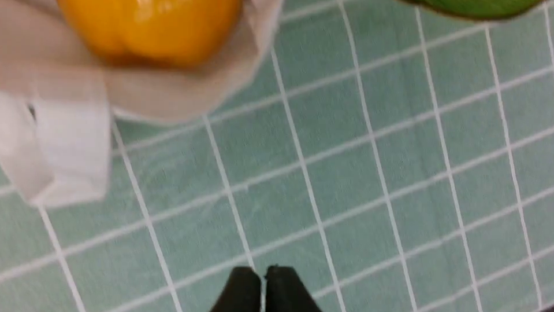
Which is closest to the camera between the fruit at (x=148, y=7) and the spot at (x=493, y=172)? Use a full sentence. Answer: Comparing how far the fruit at (x=148, y=7) and the spot at (x=493, y=172) are from the camera, the nearer is the fruit at (x=148, y=7).
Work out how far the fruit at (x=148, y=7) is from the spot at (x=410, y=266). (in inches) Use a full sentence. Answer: From the fruit at (x=148, y=7) to the spot at (x=410, y=266) it is 9.1 inches.
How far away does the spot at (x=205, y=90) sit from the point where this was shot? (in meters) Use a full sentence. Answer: The camera is separated from the spot at (x=205, y=90) by 0.199 meters.
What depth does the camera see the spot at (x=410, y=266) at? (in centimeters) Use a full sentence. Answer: The distance from the camera to the spot at (x=410, y=266) is 33.6 centimeters.
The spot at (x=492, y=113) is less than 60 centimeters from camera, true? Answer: Yes.
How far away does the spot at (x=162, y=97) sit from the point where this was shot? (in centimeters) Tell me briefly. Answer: The spot at (x=162, y=97) sits 19.5 centimeters from the camera.
